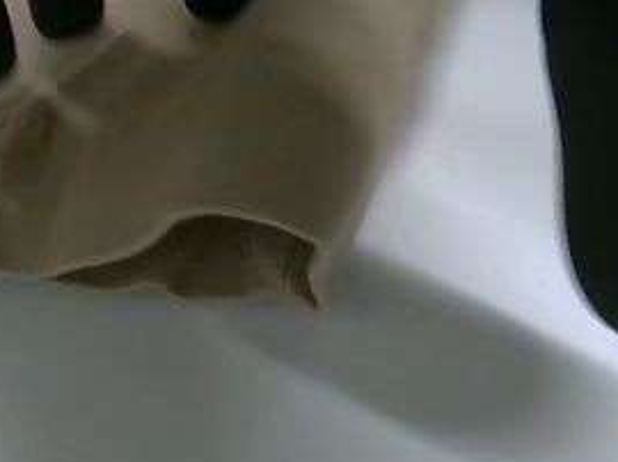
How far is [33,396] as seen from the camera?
0.220 meters

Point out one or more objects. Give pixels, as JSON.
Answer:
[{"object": "hem", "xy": [161, 197]}]

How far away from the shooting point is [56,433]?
0.705 ft

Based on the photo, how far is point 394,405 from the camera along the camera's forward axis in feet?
0.698

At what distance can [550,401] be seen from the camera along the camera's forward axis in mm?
212

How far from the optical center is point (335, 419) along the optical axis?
212 mm

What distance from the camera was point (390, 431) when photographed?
0.689ft
